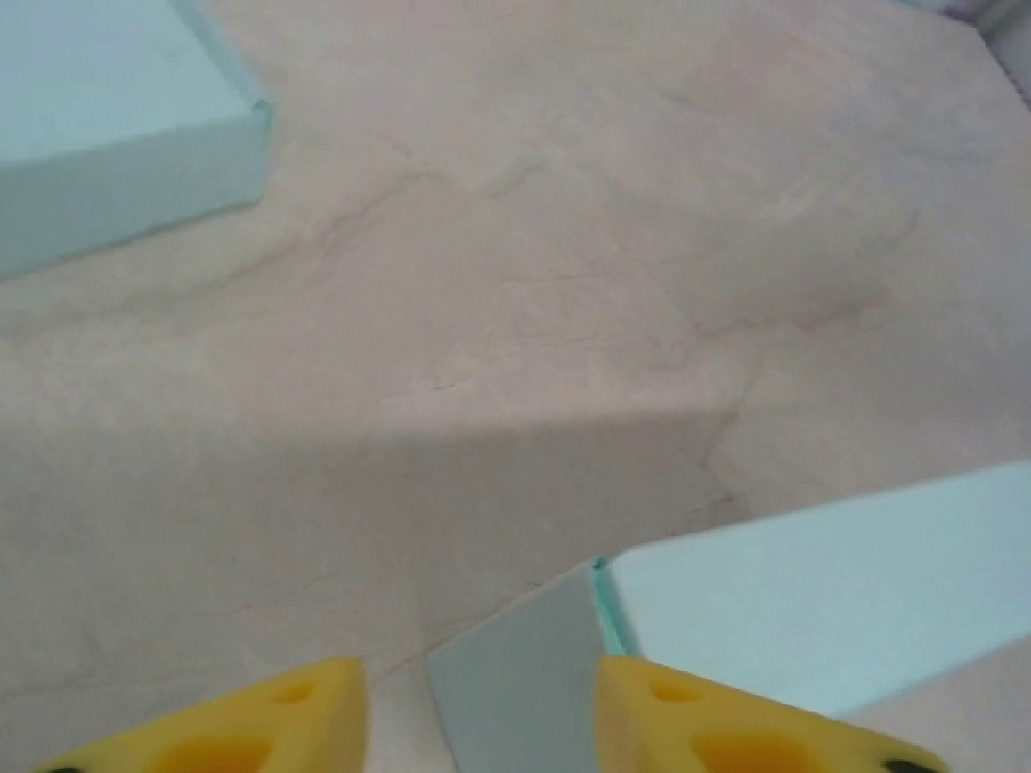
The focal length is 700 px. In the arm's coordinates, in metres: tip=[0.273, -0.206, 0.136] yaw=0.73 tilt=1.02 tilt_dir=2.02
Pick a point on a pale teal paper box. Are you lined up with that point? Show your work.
Pale teal paper box: at (82, 125)
Spot straight below the gripper: (302, 756)
Gap right in the image ≈ -0.090 m
Gap up in the image ≈ 0.159 m
Image right, in the arm's axes = (cos(yaw), sin(yaw)) = (cos(0.73), sin(0.73)) = (0.745, 0.667)
Image up, in the arm's axes = (-sin(yaw), cos(yaw)) = (-0.667, 0.745)
Move = gap right · image right + gap up · image up = -0.090 · (0.745, 0.667) + 0.159 · (-0.667, 0.745) = (-0.173, 0.058) m
Target = tip + move = (0.273, -0.206) + (-0.173, 0.058) = (0.100, -0.148) m
Distance to move = √((-0.173)² + 0.058²) = 0.182 m
Lined up (within 0.02 m)? 0.182 ≥ 0.02, so no
